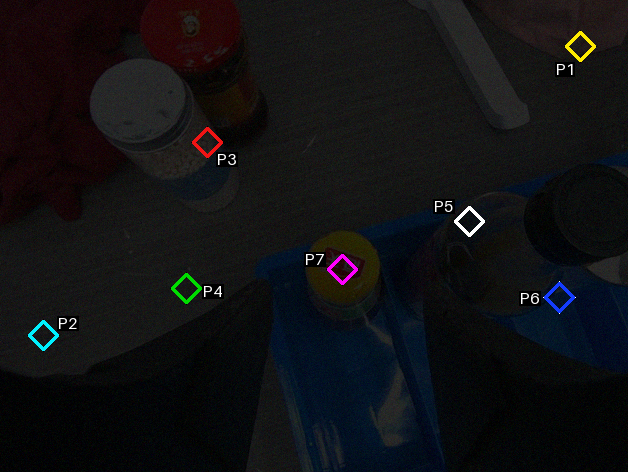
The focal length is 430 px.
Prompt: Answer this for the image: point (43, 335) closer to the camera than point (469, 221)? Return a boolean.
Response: False

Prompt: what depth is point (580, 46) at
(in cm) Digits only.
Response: 40.5

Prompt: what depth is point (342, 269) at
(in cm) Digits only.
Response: 18.7

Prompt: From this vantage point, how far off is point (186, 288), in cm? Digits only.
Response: 38.7

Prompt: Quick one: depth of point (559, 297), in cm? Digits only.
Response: 36.0

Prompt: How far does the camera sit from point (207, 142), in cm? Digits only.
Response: 30.6

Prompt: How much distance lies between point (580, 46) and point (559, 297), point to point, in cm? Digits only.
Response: 25.6

